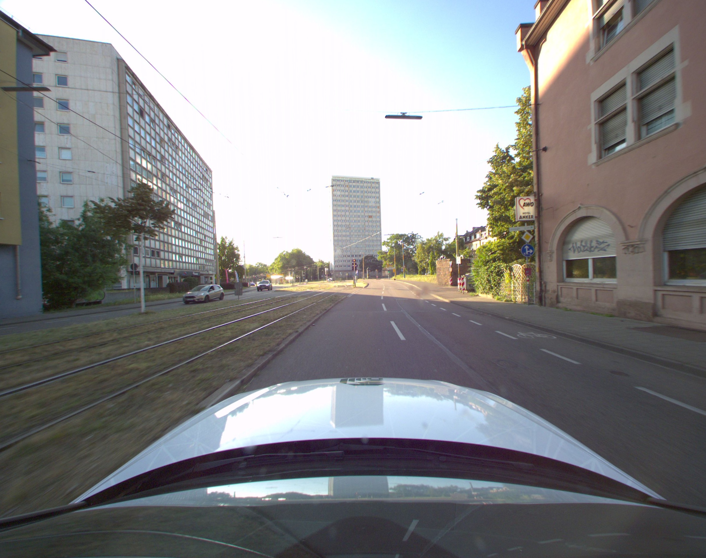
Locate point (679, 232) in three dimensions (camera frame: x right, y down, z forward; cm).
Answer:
(855, -117, 701)

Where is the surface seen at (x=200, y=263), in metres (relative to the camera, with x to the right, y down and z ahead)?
(-36.48, -3.26, 61.23)

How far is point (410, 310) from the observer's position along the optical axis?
12.6 meters

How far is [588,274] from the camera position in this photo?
10099 mm

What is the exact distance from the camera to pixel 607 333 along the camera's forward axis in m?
6.46

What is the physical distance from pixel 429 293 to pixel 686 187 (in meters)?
18.6

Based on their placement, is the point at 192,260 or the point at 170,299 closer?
the point at 170,299

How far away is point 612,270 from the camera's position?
9089mm

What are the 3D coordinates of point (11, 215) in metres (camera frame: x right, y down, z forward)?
(-17.69, -3.13, 13.47)

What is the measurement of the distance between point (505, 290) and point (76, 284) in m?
27.3

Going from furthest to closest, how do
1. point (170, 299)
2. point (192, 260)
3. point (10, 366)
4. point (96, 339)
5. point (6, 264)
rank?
point (192, 260) → point (170, 299) → point (6, 264) → point (96, 339) → point (10, 366)

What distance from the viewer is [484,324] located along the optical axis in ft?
29.3

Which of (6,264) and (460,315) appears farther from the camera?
(6,264)

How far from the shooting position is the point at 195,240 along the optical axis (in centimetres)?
5866

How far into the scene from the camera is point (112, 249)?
1987cm

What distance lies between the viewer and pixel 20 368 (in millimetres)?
4580

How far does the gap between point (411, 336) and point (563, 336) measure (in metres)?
3.91

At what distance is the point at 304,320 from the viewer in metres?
9.15

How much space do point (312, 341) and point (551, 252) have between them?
430 inches

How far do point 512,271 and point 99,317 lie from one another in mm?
24387

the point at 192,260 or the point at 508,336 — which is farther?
the point at 192,260

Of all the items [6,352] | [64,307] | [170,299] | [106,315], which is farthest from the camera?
[170,299]

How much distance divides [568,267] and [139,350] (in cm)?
1465
